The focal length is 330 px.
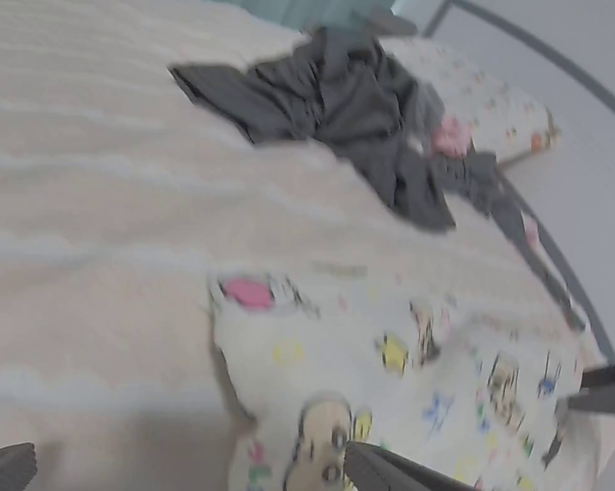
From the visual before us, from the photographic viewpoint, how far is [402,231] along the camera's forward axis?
371 mm

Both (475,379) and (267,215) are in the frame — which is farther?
(267,215)

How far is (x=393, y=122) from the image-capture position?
1.334ft

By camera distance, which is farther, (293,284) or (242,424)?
(293,284)

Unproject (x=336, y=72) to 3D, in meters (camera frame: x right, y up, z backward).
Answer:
(0.044, 0.203, -0.385)

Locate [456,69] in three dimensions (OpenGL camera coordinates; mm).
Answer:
(540, 595, -1097)

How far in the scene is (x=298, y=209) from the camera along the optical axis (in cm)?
28.0

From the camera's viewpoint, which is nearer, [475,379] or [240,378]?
[240,378]

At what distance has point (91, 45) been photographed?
32.7 cm

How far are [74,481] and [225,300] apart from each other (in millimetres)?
104

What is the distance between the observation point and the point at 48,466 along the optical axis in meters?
0.078

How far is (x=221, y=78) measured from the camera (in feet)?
1.109

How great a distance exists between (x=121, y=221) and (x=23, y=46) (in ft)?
1.056

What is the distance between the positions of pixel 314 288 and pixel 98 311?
0.364 ft

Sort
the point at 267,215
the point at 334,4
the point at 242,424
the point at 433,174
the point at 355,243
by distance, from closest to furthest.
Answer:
the point at 242,424
the point at 267,215
the point at 355,243
the point at 433,174
the point at 334,4

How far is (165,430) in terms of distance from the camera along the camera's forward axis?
0.117 metres

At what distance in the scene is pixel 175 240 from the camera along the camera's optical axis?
18.5 centimetres

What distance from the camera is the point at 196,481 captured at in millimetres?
110

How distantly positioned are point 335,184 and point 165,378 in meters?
0.270

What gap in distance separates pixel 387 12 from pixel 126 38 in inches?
60.52

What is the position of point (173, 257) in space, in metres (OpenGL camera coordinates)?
(-0.075, -0.006, -0.176)

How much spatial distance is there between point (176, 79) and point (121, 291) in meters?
0.277

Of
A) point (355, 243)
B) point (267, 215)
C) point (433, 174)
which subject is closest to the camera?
point (267, 215)
